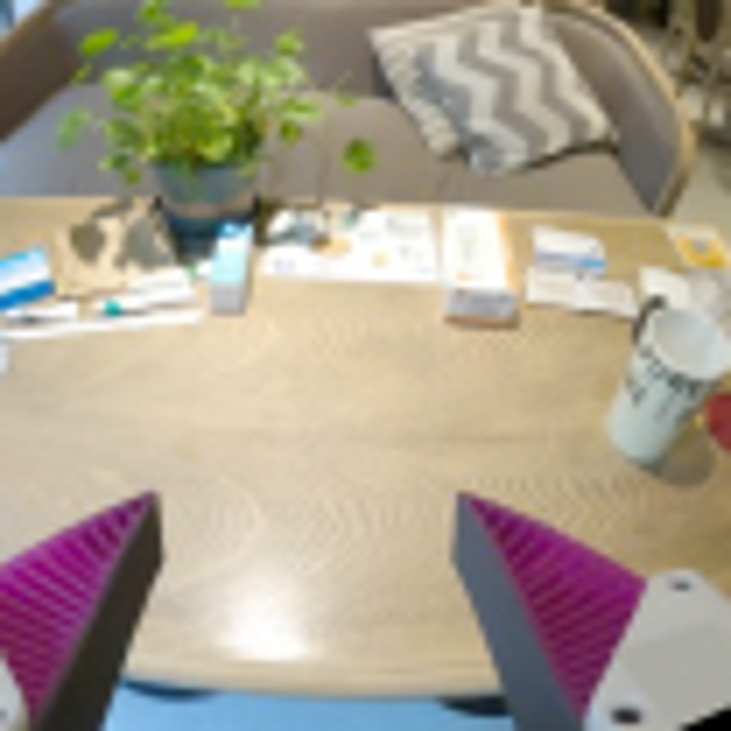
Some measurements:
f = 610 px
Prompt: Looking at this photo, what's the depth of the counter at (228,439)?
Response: Around 55.7 cm

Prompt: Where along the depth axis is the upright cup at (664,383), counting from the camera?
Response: Around 48.7 cm

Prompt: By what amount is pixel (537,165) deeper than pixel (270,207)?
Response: Around 55.3 cm

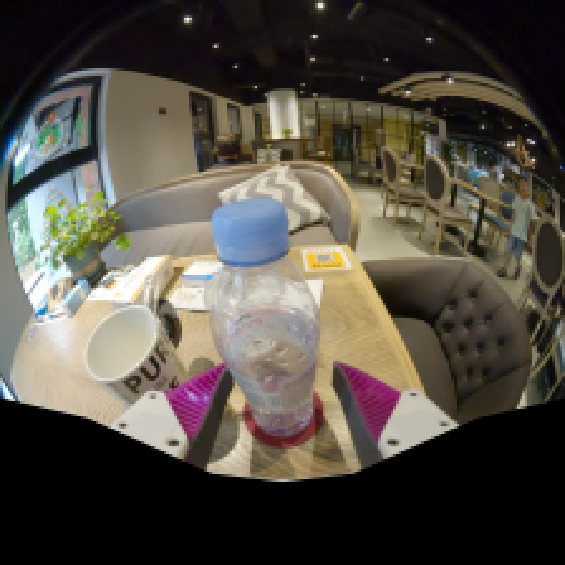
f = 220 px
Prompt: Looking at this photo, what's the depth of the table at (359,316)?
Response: Around 33.4 cm

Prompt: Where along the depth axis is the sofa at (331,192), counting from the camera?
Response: Around 110.7 cm

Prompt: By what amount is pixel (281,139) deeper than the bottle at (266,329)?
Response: Around 365.0 cm

